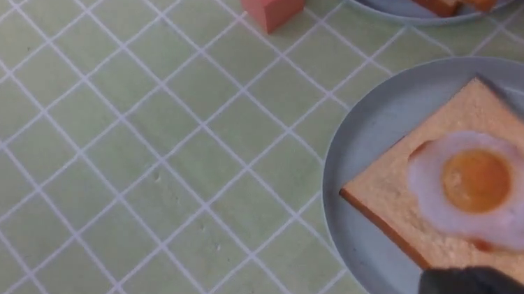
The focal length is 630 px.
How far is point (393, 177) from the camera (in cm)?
39.8
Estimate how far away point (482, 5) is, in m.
0.334
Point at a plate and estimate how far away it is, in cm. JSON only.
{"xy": [363, 132], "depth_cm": 42.9}
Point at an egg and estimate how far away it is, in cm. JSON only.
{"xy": [479, 184], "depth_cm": 38.3}
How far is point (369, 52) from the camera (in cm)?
45.4
